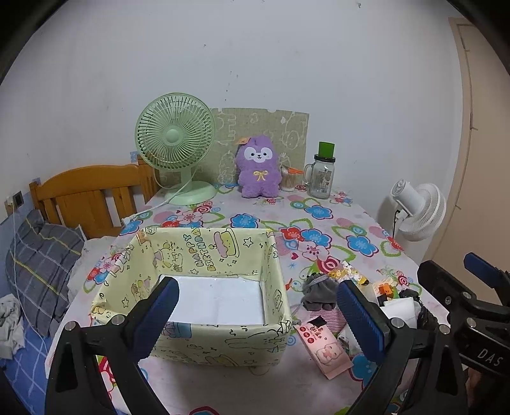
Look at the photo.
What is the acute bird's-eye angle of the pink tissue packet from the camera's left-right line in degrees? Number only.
67
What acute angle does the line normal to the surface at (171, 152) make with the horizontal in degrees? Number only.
17
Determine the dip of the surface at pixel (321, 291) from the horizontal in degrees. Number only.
14
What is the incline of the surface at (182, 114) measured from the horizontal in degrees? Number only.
82
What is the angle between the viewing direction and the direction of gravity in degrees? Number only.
65
